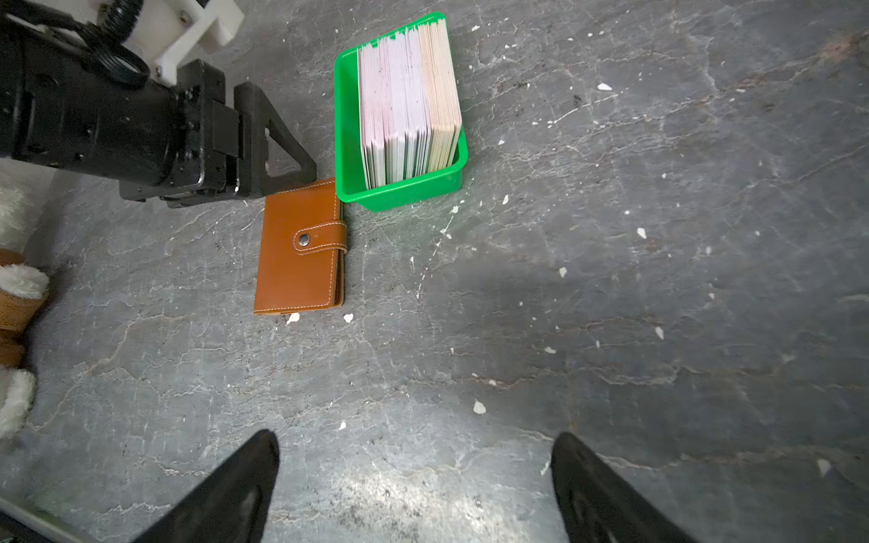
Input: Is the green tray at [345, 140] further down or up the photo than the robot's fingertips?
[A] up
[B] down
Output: A
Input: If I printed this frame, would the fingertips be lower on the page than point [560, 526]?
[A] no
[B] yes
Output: A
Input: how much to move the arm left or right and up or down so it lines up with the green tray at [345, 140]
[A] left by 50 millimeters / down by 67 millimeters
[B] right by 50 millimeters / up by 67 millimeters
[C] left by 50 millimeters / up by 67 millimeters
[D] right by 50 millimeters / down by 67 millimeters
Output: C
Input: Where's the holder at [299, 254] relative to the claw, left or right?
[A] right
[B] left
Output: B
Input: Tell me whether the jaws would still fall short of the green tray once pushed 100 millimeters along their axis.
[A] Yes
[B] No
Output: A
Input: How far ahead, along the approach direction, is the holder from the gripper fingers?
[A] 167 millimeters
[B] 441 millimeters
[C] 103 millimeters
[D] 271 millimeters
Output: A
